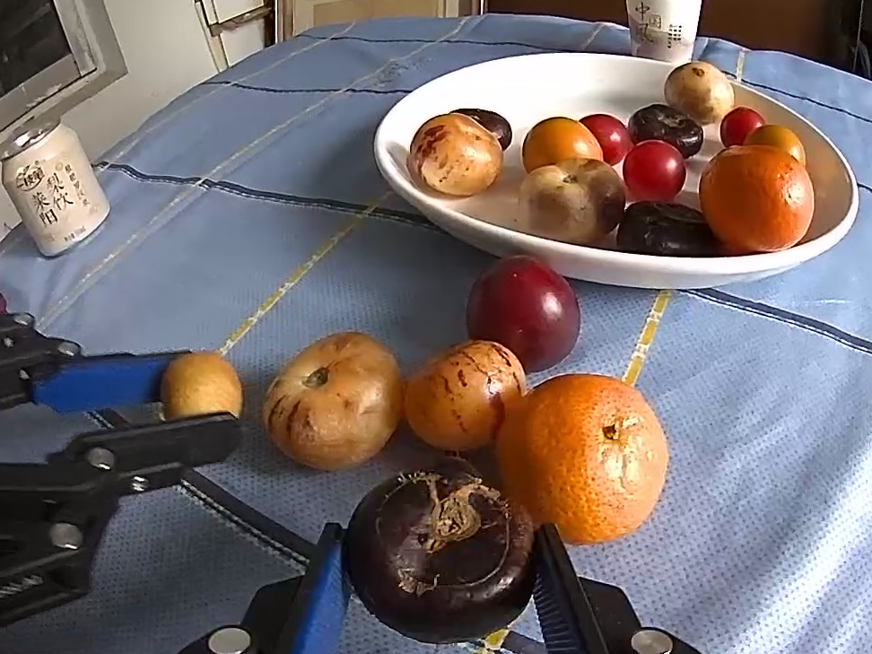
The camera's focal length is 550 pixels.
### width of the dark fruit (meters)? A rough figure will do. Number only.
0.04

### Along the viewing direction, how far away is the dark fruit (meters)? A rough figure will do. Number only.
0.11

